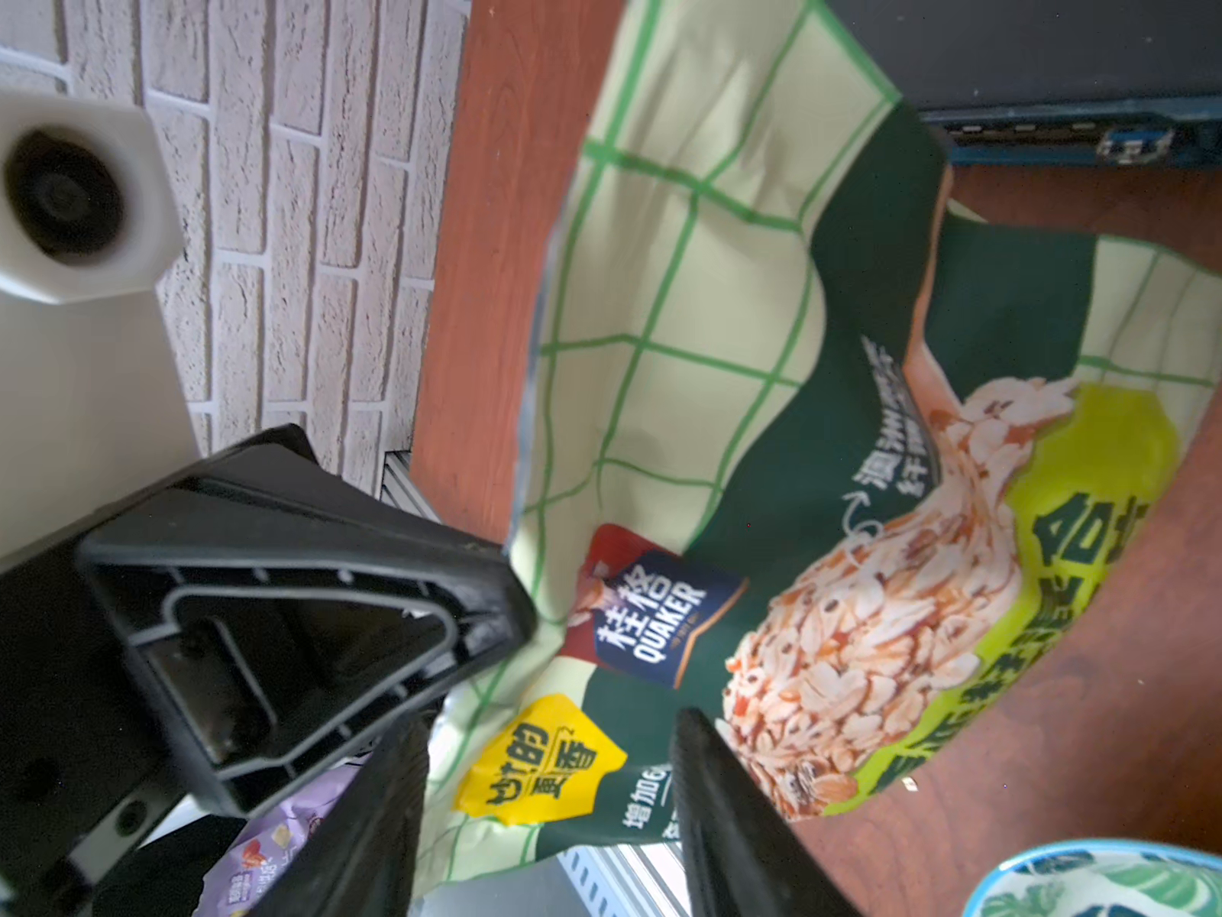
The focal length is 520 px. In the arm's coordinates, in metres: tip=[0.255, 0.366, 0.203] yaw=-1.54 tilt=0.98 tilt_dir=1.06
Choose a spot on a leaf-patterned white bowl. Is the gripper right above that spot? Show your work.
Leaf-patterned white bowl: at (1076, 876)
Spot straight below the gripper: (660, 697)
Gap right in the image ≈ 0.050 m
Gap up in the image ≈ -0.071 m
Image right, in the arm's axes = (cos(yaw), sin(yaw)) = (cos(-1.54), sin(-1.54)) = (0.031, -1.000)
Image up, in the arm's axes = (-sin(yaw), cos(yaw)) = (1.000, 0.031)
Move = gap right × image right + gap up × image up = 0.050 × (0.031, -1.000) + (-0.071) × (1.000, 0.031) = (-0.069, -0.052) m
New position = tip + move = (0.255, 0.366) + (-0.069, -0.052) = (0.186, 0.314) m
Length of the move = √((-0.069)² + (-0.052)²) = 0.086 m
Lined up (within 0.02 m)? 0.086 ≥ 0.02, so no
